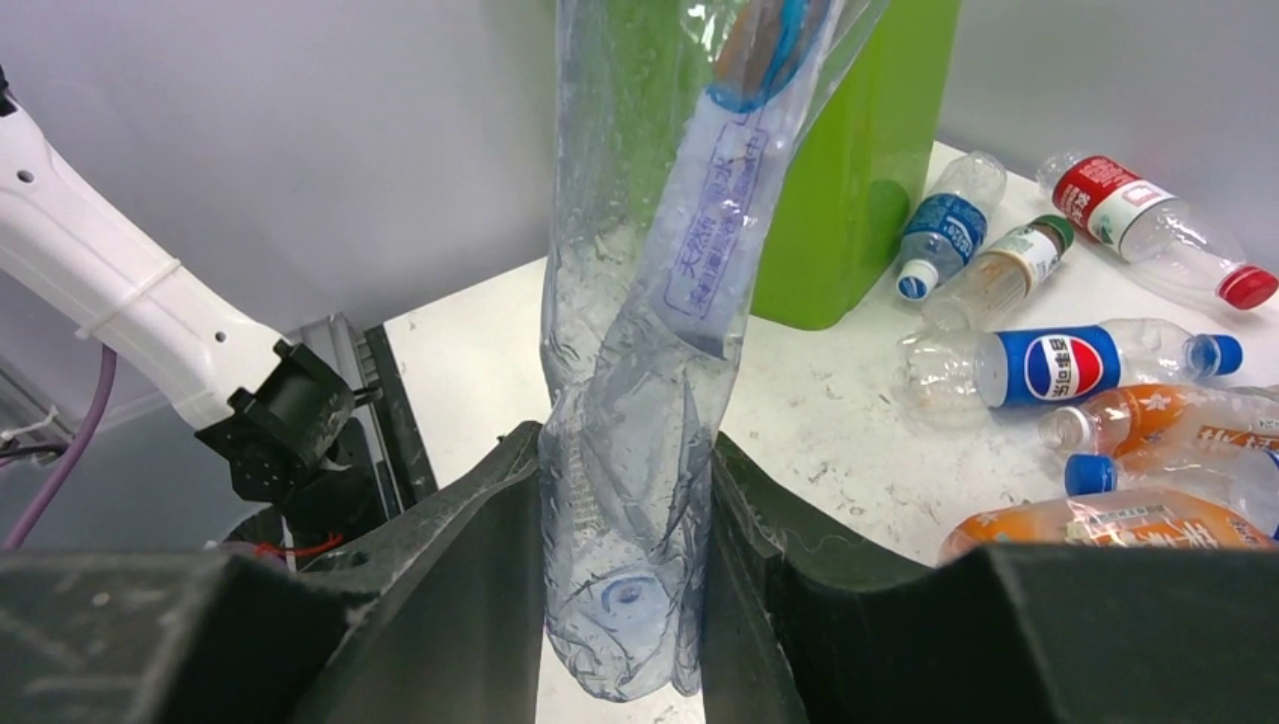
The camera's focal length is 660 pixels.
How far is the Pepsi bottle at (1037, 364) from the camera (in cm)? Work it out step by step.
Actual size ≈ 23.4 cm
Opposite edges: (905, 372), (1242, 353)
Size in pixels = √((1242 − 905)² + (372 − 353)²) = 338 px
Depth = focal length × actual size ÷ size in pixels = 660 × 23.4 ÷ 338 = 45.7 cm
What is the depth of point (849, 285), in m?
0.584
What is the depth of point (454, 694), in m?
0.067
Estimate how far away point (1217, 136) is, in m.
0.555
